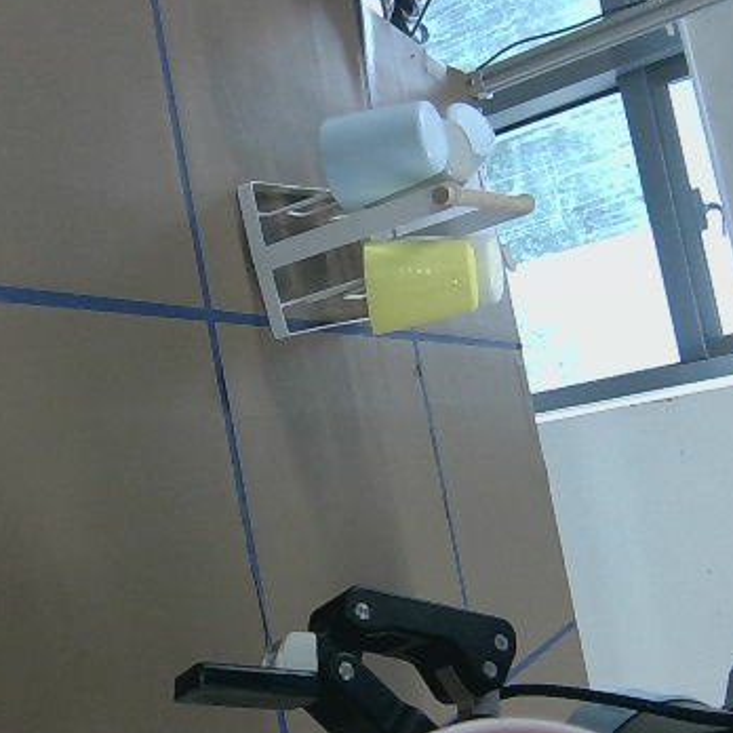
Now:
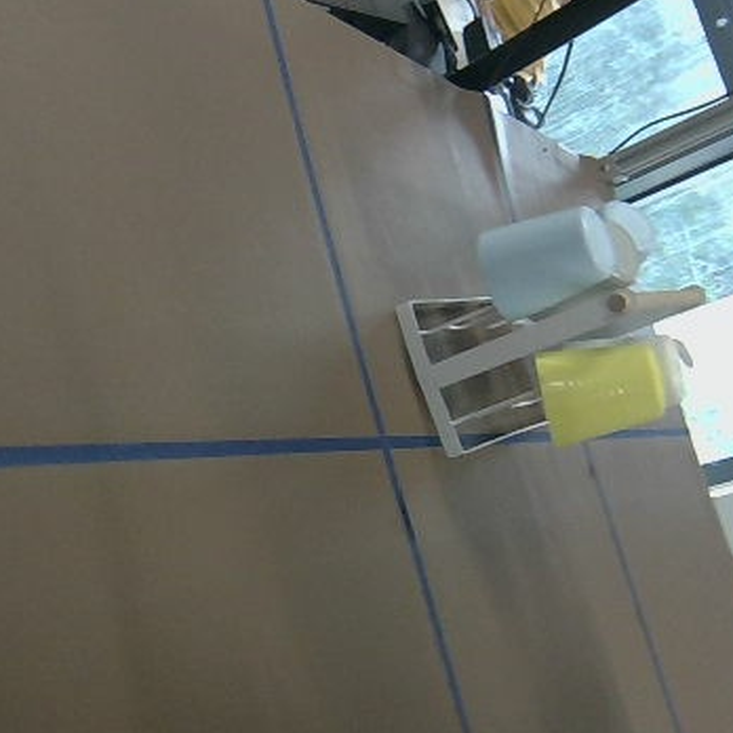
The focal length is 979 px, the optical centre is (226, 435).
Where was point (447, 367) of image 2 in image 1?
[280, 249]
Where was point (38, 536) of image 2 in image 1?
out of view
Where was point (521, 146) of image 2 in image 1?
[388, 48]
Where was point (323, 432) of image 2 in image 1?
[145, 297]
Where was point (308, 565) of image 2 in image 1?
[115, 422]
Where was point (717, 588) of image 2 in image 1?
[526, 495]
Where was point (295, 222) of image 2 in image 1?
[138, 82]
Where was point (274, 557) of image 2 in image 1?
[80, 409]
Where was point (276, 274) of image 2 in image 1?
[111, 132]
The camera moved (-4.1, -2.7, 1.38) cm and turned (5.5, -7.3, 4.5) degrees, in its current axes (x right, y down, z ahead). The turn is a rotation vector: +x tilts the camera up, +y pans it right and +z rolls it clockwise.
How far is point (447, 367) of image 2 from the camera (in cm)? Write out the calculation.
Match in image 1: (280, 249)
Lens distortion: small
Without the rotation = (280, 249) rotated by (-5.5, 7.3, -4.5) degrees = (394, 334)
Parallax in x = 394 - 447 = -53 px
Pixels from centre = 394 - 226 = 168 px
Depth = (focal length · move right - pixels from centre · move ahead) / parallax = (979 · (-4.1) - 168 · 1.38) / (-53) = (-4013.9 - 231.84) / (-53) = -4245.74 / (-53) = 80.1 cm
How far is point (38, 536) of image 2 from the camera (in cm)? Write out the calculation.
Match in image 1: out of view, so can't triangulate
Depth ≈ 46.9 cm
